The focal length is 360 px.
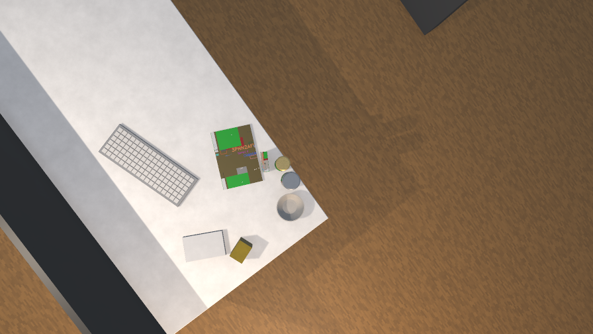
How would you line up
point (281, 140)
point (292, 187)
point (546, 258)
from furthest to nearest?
point (546, 258)
point (281, 140)
point (292, 187)

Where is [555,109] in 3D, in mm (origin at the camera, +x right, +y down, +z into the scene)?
(1584, -354, 2180)

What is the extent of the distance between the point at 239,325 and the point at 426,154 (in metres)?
1.448

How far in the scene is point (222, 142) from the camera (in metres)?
1.377

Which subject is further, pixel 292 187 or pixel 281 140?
pixel 281 140

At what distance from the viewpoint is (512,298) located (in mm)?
2129

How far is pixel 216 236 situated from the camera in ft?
4.445

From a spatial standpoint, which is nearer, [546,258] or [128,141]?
[128,141]

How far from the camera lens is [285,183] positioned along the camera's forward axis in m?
1.285

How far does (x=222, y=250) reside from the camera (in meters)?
1.356

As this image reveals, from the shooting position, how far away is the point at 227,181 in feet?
4.515

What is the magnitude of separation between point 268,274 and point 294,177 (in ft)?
3.019

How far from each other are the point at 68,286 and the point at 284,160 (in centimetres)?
76.3

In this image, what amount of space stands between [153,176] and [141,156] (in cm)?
8.9

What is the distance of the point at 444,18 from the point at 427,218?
1104mm

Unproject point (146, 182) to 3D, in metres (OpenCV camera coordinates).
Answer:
(-0.564, 0.059, 1.342)

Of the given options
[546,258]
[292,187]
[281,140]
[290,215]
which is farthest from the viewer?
[546,258]

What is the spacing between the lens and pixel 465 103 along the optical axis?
83.76 inches

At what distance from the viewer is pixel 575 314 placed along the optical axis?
216.4cm

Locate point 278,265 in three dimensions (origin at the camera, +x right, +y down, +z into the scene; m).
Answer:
(-0.099, 0.553, 2.007)

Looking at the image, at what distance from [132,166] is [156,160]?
0.092m

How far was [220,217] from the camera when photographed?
4.532 feet
